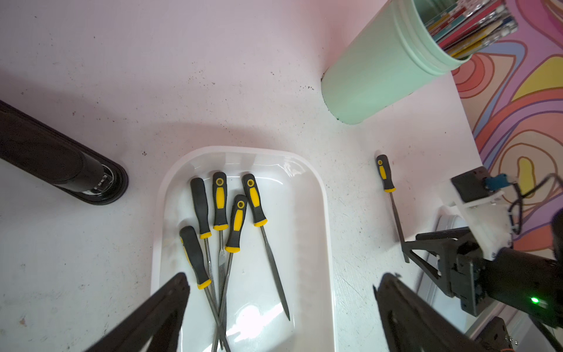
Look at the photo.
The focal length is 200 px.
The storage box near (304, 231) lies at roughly 25 cm from the camera.
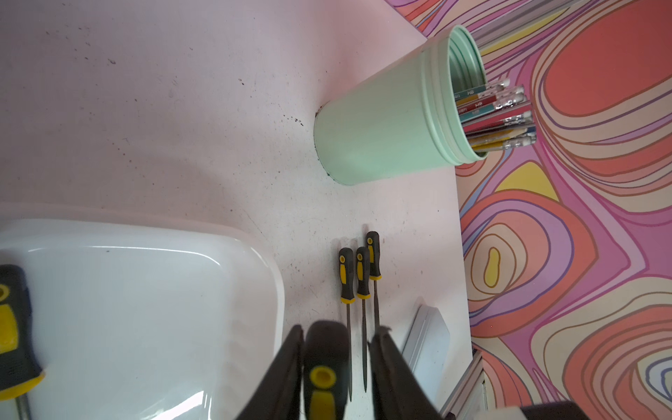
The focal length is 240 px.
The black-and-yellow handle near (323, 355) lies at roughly 7 cm from the camera.
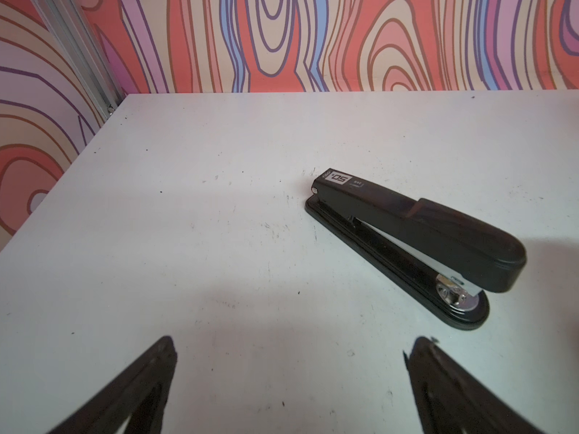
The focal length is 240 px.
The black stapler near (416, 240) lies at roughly 16 cm from the camera.
